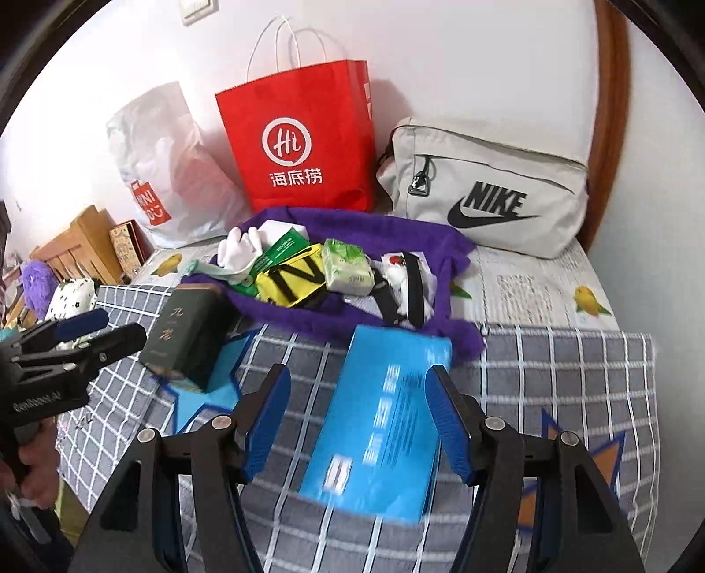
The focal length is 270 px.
Input: What is the distance between the camera and the point at 335,432?
Output: 0.182 m
Input: What is the distance between the camera and the light blue flat carton at pixel 384,423?
Output: 0.180 m
Input: What is the distance between the camera and the green box at pixel 190,335?
Output: 0.252 m
Input: What is the distance between the camera and the point at 505,332?
Output: 0.270 m
